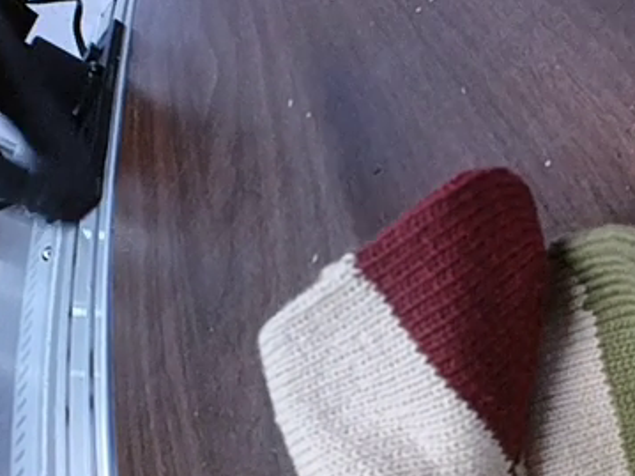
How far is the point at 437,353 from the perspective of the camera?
0.078 meters

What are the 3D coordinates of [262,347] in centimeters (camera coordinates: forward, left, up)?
(9.4, 0.9, -1.7)

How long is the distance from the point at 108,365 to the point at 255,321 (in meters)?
0.104

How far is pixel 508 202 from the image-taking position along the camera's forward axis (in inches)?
3.31

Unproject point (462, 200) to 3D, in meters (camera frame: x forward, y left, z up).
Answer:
(0.081, -0.020, 0.005)

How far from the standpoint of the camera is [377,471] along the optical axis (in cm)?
7.9

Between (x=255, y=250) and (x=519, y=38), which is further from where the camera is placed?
(x=255, y=250)

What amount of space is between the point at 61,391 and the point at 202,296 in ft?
0.422

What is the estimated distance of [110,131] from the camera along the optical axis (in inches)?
14.36

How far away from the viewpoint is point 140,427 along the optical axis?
20.8cm

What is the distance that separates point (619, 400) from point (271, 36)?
202 millimetres

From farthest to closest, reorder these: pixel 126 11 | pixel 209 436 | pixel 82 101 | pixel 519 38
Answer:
pixel 126 11
pixel 82 101
pixel 209 436
pixel 519 38

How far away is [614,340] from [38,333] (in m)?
0.331

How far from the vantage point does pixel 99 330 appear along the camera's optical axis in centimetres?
26.3

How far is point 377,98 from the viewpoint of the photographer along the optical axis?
6.73 inches

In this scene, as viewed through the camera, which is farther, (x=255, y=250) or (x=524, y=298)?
(x=255, y=250)

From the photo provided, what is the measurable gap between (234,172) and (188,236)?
31mm

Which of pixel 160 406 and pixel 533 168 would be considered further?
pixel 160 406

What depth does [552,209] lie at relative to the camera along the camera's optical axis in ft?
0.375

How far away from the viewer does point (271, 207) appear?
191mm

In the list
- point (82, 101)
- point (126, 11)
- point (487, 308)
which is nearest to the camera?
point (487, 308)

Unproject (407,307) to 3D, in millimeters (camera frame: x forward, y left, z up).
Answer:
(80, -12, -9)
